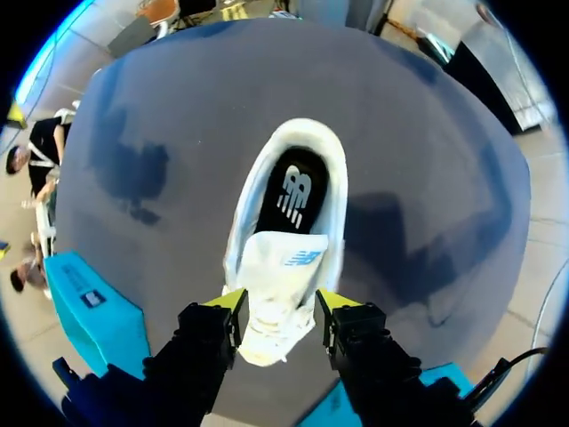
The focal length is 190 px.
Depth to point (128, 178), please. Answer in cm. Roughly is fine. Approximately 25cm.
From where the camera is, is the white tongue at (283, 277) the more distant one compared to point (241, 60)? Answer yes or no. No.
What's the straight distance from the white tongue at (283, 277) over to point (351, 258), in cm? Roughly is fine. Straight line: 13cm.
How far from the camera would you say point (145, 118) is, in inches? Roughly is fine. 10in, roughly.
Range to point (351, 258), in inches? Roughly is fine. Its depth is about 9in.
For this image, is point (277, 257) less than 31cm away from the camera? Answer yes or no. Yes.
